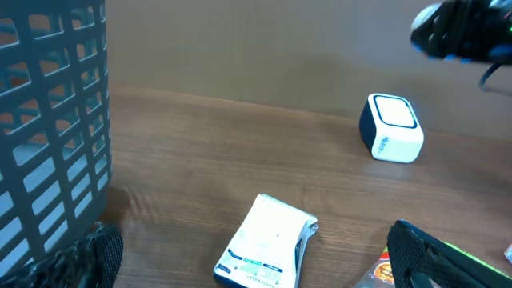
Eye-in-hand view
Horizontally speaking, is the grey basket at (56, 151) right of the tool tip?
no

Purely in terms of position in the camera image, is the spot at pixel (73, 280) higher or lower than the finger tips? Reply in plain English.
The spot at pixel (73, 280) is lower in the camera image.

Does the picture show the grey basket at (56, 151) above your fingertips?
Yes.

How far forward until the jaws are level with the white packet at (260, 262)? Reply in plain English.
The approach-axis offset between the TCP and the white packet at (260, 262) is 10.3 centimetres.

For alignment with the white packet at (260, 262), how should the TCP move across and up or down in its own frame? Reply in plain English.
To center the white packet at (260, 262) on the tool axis, the gripper moves 0.4 centimetres right and 14.0 centimetres down.

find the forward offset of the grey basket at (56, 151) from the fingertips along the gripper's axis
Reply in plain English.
The axial distance from the jaws to the grey basket at (56, 151) is 9.6 centimetres.

